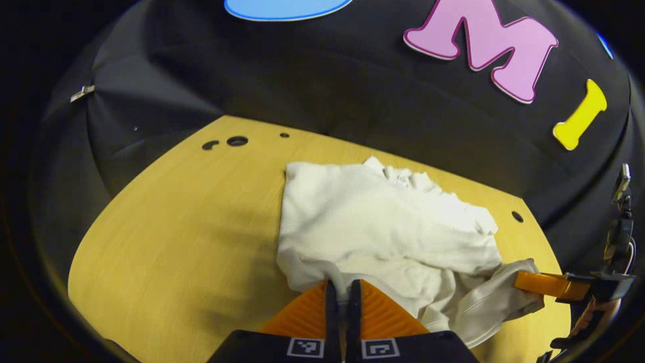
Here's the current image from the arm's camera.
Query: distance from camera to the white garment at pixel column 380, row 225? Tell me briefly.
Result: Depth: 29.1 cm.
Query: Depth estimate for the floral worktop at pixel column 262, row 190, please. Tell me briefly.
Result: I can't tell, because I don't see any floral worktop.
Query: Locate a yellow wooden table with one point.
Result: column 188, row 246
